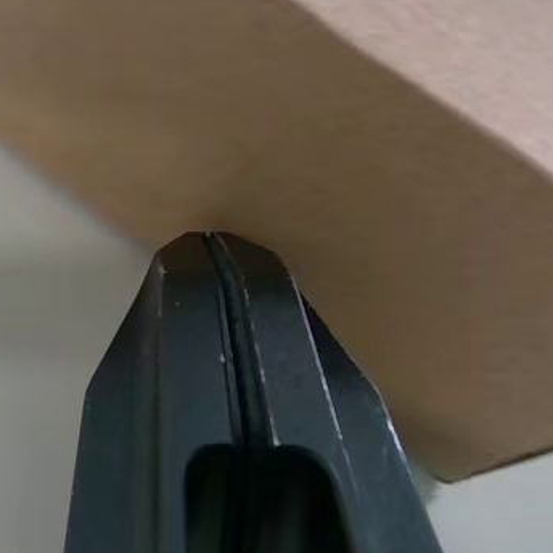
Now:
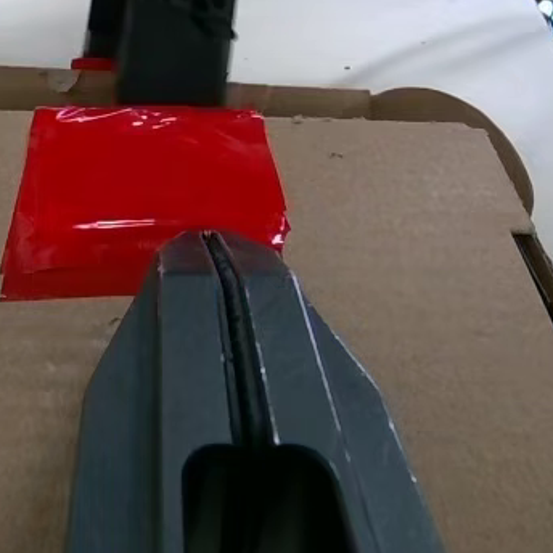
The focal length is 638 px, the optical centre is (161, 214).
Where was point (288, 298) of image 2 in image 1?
on the gripper
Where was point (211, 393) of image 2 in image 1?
on the gripper
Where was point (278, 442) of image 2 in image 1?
on the gripper
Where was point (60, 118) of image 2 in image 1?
out of view
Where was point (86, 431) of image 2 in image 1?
on the gripper
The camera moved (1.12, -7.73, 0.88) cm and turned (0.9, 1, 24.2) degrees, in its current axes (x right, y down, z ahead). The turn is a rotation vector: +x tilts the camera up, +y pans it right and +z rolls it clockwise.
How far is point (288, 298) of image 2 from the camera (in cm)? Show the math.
Same point in image 1: it moves with the camera, so can't triangulate
Estimated depth ≈ 7.4 cm
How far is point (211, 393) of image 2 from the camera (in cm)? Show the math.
Same point in image 1: it moves with the camera, so can't triangulate
Estimated depth ≈ 6.1 cm
